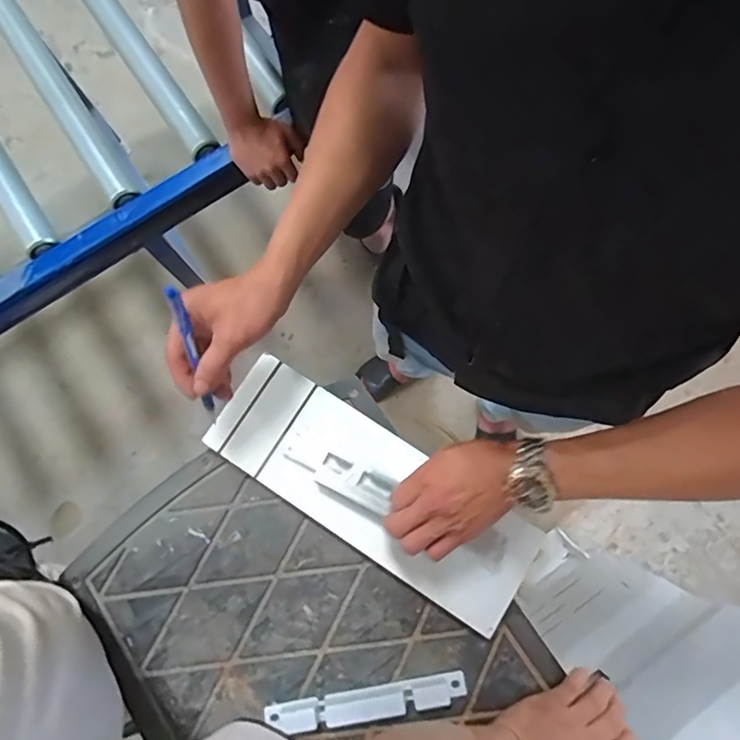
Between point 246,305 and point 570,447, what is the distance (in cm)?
30.7

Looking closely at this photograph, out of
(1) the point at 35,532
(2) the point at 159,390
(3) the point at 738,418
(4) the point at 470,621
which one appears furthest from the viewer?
(2) the point at 159,390

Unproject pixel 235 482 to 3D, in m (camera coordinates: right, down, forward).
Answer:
(-0.153, 0.129, 0.569)

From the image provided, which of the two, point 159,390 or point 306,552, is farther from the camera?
point 159,390

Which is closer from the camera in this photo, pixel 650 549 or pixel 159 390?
pixel 650 549

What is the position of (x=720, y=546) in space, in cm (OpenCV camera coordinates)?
(95.3, 48.1, 135.5)

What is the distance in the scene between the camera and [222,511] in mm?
561

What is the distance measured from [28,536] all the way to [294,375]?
1140 mm

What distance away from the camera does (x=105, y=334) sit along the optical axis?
1.424m

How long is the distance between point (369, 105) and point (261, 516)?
43.3 centimetres

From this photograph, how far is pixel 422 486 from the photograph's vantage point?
0.463 meters

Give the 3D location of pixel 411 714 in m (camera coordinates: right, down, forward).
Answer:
(0.043, 0.352, 0.509)

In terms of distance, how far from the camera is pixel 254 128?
828 mm

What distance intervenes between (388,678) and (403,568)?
0.118 meters

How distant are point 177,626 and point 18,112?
1676mm

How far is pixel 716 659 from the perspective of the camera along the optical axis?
63.0cm

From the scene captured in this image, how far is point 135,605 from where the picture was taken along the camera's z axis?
54.3cm

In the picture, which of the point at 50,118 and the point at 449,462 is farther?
the point at 50,118

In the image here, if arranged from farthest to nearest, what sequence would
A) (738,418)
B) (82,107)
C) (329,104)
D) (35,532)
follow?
1. (35,532)
2. (82,107)
3. (329,104)
4. (738,418)

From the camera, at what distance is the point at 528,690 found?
0.520 metres

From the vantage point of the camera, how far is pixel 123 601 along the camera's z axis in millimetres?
544

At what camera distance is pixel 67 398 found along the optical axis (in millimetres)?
1394

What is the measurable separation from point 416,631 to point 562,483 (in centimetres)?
24.4
